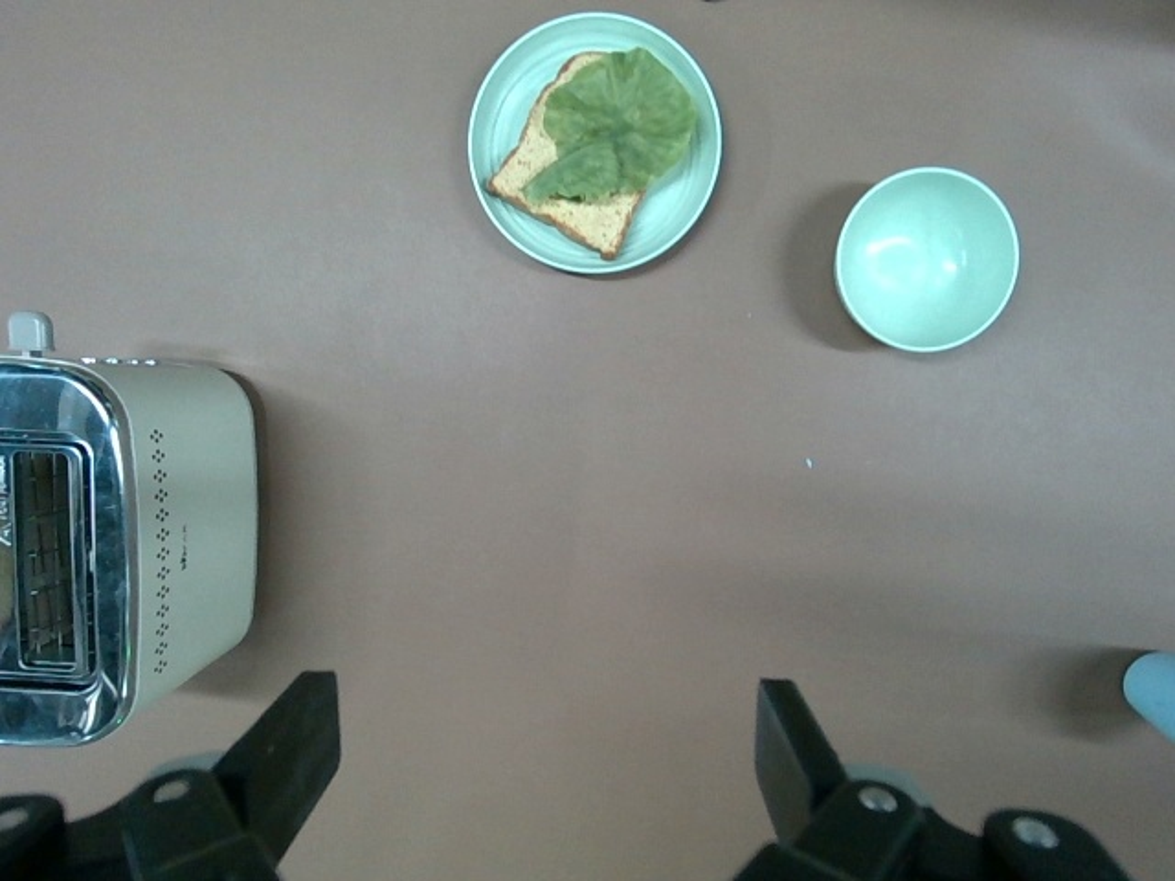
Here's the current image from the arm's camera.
Prompt: To pick up the green bowl, how wide is it across?
Response: 0.132 meters wide.

Prompt: Estimate depth: the green bowl.
Response: About 0.567 meters.

Prompt: Please give distance of the toaster located at column 120, row 549 from the plate located at column 500, row 111.
Response: About 0.422 meters, straight-line.

Prompt: What's the distance to the toaster from the camera position?
Response: It's about 0.445 meters away.

